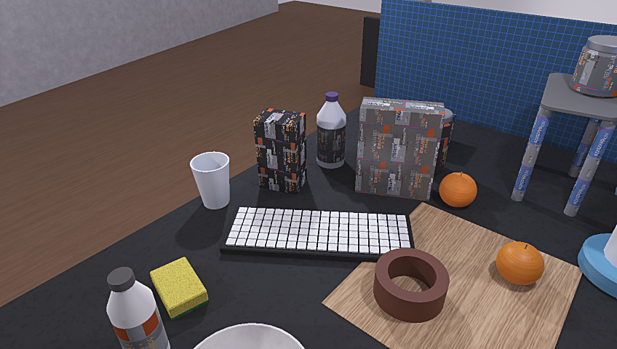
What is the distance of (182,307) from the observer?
629 millimetres

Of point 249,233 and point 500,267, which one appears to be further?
point 249,233

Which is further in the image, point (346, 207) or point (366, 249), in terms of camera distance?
point (346, 207)

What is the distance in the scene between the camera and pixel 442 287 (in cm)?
61.7

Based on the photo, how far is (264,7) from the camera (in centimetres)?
541.1

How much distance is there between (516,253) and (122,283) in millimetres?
586

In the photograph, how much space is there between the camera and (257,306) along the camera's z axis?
653 mm

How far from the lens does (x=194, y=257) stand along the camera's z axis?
0.75 meters

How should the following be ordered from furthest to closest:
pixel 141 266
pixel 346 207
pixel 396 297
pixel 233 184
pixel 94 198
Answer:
1. pixel 94 198
2. pixel 233 184
3. pixel 346 207
4. pixel 141 266
5. pixel 396 297

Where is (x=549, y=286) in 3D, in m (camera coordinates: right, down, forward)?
(0.404, 0.188, 0.676)

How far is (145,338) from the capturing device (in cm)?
52.9

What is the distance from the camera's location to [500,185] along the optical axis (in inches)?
36.48

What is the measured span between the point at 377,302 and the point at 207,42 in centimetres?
424.3

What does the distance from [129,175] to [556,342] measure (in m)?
2.08

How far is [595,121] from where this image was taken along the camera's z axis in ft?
2.87

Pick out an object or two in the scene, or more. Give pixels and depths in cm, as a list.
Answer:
- box (281, 150): 85.5 cm
- cup (213, 179): 81.6 cm

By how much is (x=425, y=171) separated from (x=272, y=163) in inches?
12.80

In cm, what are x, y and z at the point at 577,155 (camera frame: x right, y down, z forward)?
(61.9, -4.4, 92.9)
